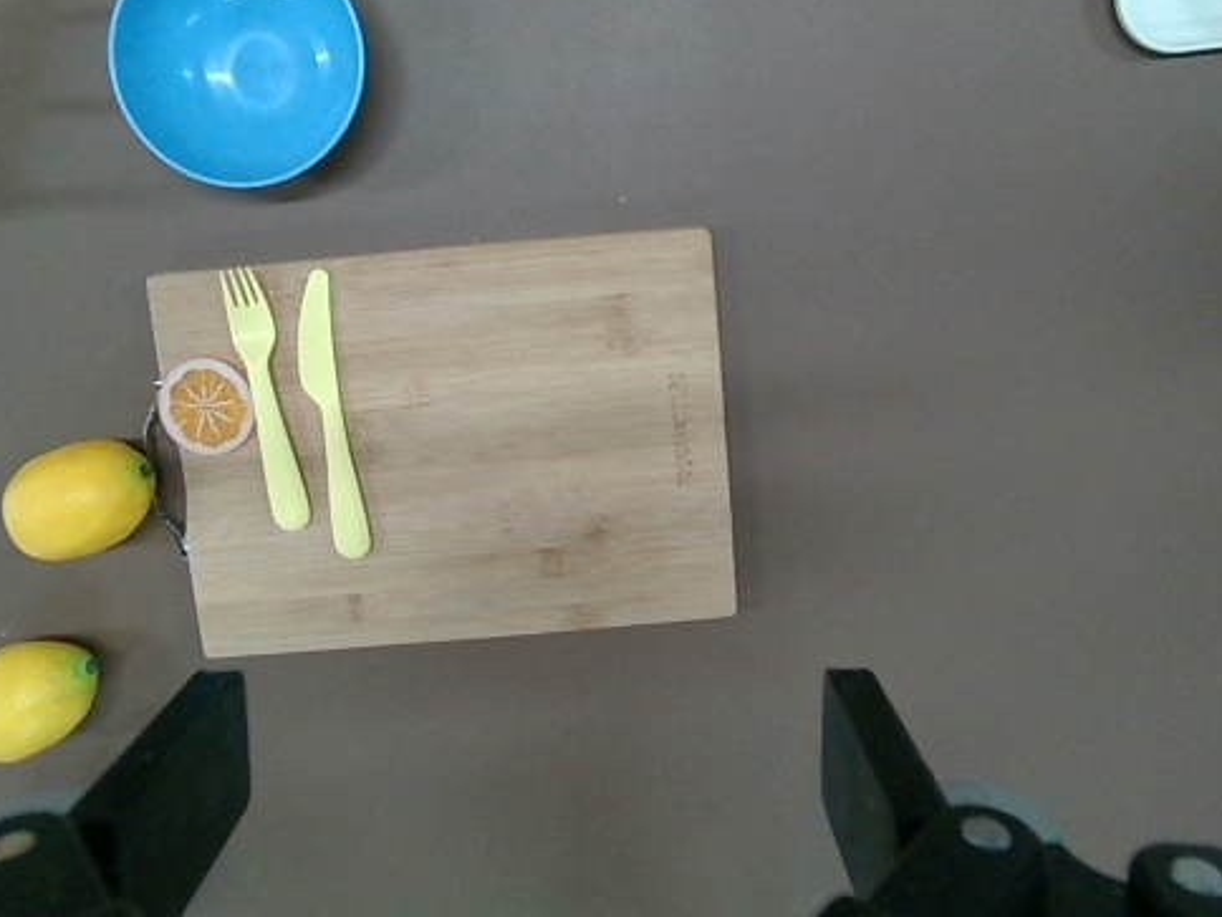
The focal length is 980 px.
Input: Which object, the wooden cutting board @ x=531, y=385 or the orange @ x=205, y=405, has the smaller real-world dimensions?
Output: orange
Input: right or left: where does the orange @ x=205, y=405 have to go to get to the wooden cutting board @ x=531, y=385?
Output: right
